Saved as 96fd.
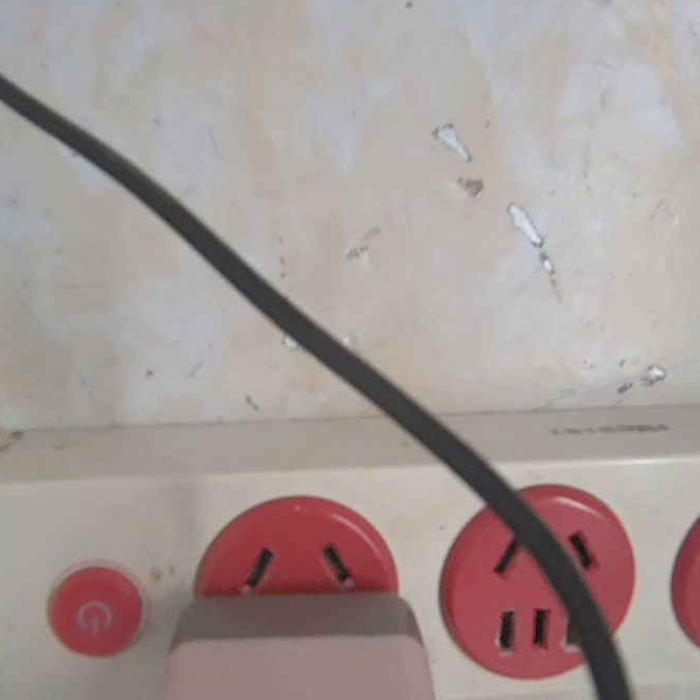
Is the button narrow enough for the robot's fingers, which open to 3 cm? Yes
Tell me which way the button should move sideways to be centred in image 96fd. right
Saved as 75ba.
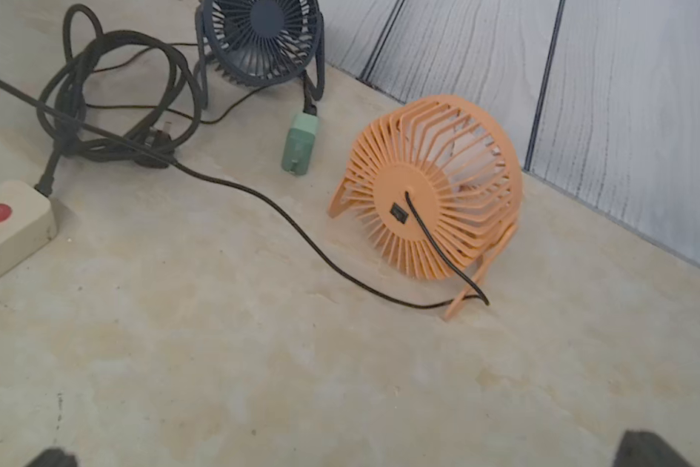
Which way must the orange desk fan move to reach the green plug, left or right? left
